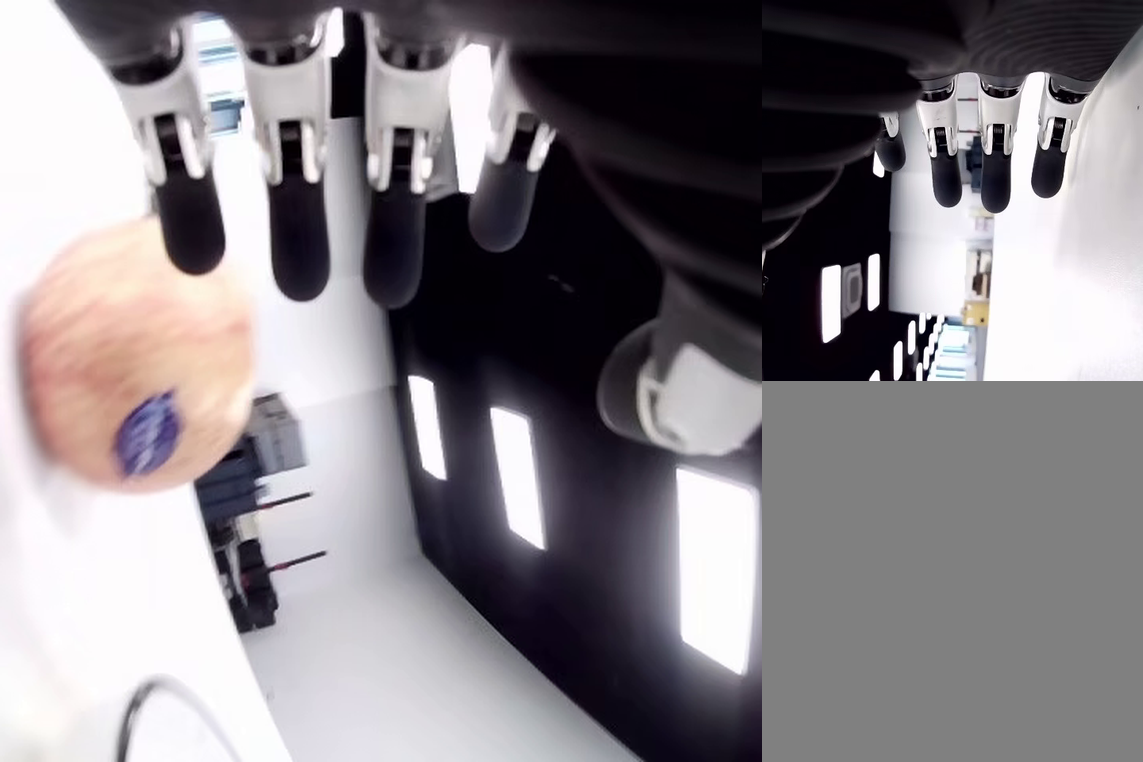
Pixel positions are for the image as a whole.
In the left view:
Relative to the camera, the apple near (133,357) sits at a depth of sixteen centimetres.
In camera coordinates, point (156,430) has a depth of seventeen centimetres.
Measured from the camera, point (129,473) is seventeen centimetres away.
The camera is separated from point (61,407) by sixteen centimetres.
